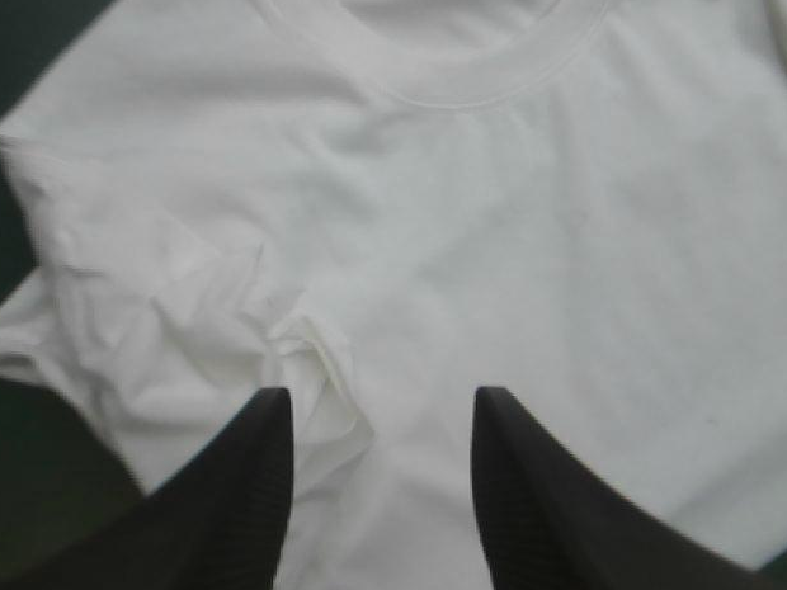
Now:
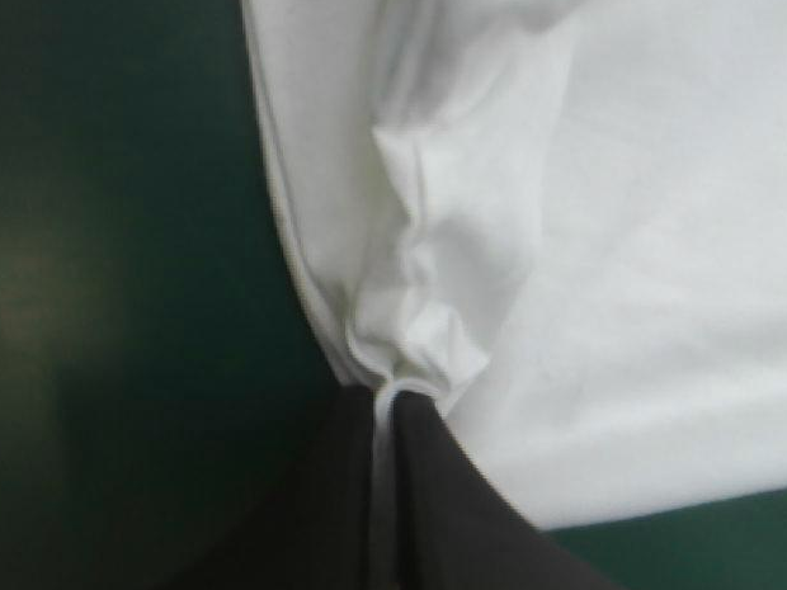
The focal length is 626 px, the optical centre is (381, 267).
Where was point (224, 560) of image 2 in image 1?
on the gripper
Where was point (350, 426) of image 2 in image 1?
on the gripper
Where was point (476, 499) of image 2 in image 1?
on the gripper
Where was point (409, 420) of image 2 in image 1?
on the gripper
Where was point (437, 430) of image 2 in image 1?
on the gripper
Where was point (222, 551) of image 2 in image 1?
on the gripper
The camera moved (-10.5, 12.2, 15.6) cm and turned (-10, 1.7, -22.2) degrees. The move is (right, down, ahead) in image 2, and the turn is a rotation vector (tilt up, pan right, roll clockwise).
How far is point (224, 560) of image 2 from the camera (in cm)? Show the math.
Match in image 1: it moves with the camera, so can't triangulate
Estimated depth ~ 6.5 cm
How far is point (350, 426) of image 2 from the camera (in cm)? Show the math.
Match in image 1: it moves with the camera, so can't triangulate
Estimated depth ~ 9.8 cm
